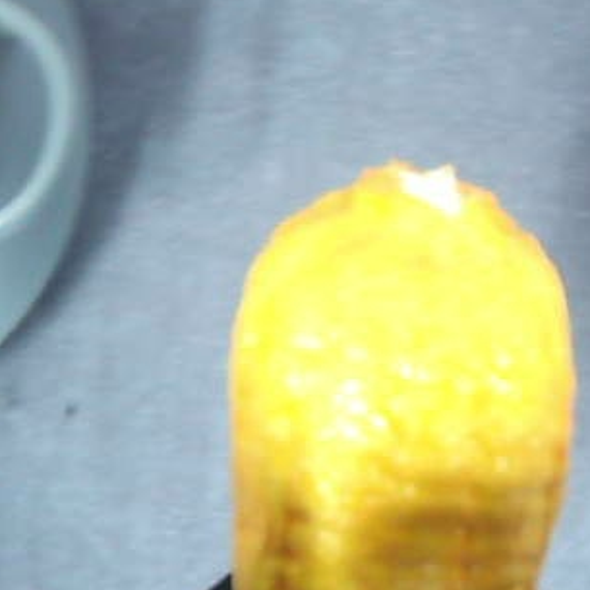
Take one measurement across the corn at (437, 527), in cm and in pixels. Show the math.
Real size ≈ 3.6 cm
Edge pixels: (236, 524), (549, 529)
Size in the image = √((549 - 236)² + (529 - 524)²) = 313 px
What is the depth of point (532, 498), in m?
0.095
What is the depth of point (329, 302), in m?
0.090
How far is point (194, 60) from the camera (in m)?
0.368
